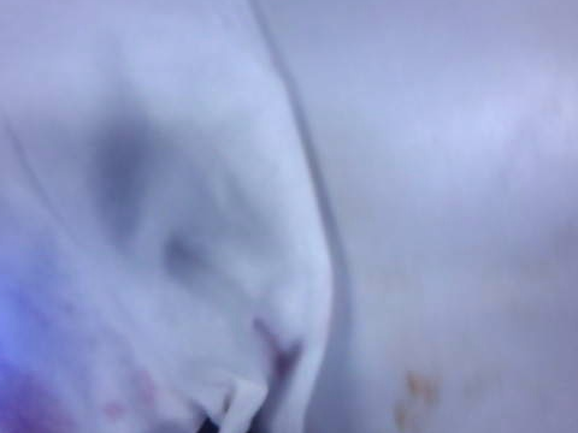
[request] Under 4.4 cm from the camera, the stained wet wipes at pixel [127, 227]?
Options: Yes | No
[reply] No
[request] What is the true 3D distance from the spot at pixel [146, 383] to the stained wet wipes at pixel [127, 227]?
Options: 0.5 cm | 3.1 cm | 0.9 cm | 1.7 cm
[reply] 3.1 cm
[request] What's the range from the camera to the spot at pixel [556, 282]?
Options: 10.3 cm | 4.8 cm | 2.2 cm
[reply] 10.3 cm
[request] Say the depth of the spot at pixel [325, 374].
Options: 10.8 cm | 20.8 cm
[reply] 10.8 cm
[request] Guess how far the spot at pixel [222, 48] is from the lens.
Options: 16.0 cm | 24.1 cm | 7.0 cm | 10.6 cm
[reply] 10.6 cm
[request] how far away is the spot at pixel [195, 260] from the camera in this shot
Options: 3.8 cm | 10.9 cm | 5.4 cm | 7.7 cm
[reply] 10.9 cm
